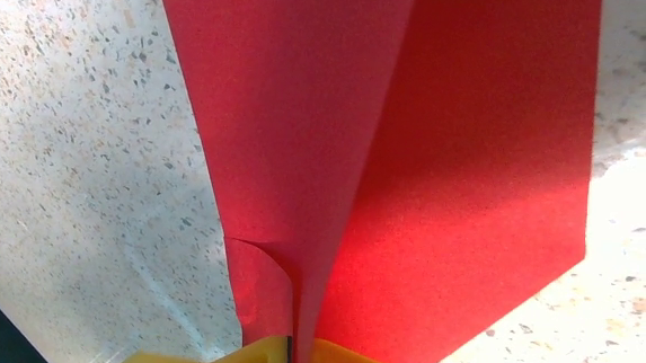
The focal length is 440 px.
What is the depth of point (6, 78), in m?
0.197
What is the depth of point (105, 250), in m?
0.246
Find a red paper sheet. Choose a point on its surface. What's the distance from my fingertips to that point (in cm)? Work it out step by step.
Where the fingertips would meet: at (295, 361), depth ~ 9.3 cm
Red paper sheet: at (289, 12), depth ~ 9.3 cm
Ahead = object depth - fingertip depth = 9.3 - 9.3 = 0.0 cm
Right of the fingertips ~ -0.1 cm
Down from the fingertips ~ -7.4 cm
Total distance = sqrt(ahead**2 + right**2 + down**2) = sqrt(0.0**2 + (-0.1)**2 + (-7.4)**2) = 7.4 cm
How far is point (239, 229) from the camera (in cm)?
14.2
